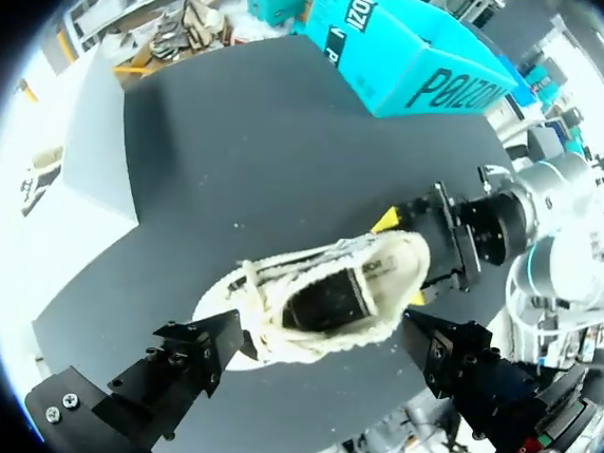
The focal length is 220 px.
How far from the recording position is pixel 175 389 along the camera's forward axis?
47mm

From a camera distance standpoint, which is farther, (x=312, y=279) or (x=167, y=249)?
(x=167, y=249)

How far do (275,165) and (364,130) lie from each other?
146mm

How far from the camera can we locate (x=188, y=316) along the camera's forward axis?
0.212m

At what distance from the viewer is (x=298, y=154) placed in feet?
0.902

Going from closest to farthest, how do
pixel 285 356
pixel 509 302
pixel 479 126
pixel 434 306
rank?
1. pixel 285 356
2. pixel 434 306
3. pixel 509 302
4. pixel 479 126

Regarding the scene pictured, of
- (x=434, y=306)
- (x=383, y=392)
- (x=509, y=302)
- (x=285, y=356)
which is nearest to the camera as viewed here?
(x=285, y=356)

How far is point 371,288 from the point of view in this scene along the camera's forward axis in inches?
8.80

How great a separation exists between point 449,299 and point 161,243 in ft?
1.289

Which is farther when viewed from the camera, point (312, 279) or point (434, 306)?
point (434, 306)

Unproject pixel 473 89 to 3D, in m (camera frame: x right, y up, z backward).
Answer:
(0.311, 0.269, -0.265)

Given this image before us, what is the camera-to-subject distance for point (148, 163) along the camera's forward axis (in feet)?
0.794

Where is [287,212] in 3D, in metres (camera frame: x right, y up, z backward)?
(-0.016, 0.016, -0.255)

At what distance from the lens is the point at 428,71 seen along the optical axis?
0.208 meters

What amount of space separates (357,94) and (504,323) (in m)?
1.908

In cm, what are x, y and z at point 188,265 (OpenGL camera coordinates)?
(-12.8, -4.2, -22.5)

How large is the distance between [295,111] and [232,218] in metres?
0.175

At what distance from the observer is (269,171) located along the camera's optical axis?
264mm

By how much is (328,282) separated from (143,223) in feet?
0.756

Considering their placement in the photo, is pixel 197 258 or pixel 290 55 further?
pixel 290 55

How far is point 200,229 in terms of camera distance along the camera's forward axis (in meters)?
0.236

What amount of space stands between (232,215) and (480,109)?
1.956ft

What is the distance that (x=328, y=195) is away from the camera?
10.55 inches
